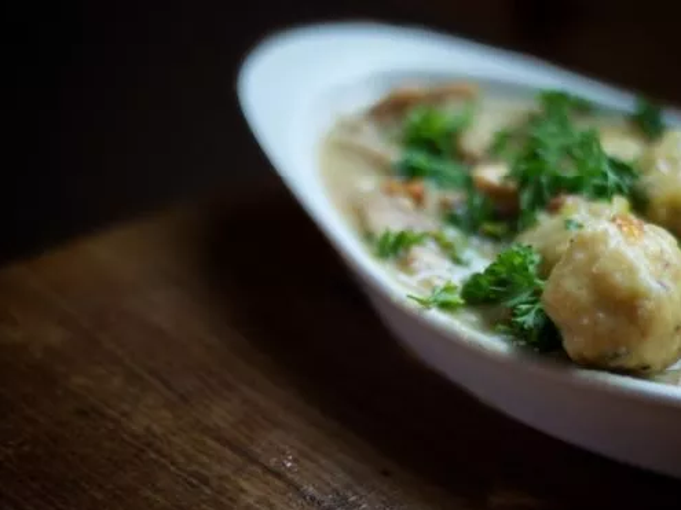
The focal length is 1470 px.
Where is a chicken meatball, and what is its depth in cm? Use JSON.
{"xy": [622, 297], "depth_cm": 36.0}
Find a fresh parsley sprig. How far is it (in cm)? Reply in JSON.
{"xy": [506, 294], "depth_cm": 39.5}
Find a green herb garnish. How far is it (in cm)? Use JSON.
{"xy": [563, 161], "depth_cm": 45.5}
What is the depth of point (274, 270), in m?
0.48
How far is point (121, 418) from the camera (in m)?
0.40
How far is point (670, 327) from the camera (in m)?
0.37
